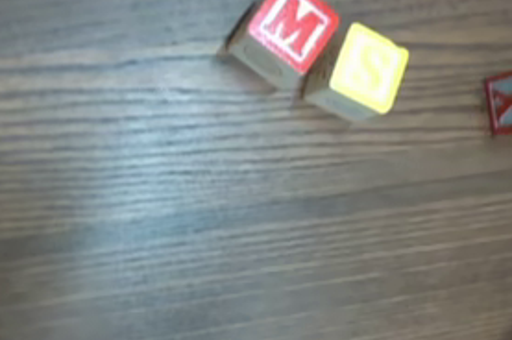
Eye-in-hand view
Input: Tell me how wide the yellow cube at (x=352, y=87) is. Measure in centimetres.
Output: 3.4 centimetres.
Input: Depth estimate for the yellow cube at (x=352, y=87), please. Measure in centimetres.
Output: 25.0 centimetres.
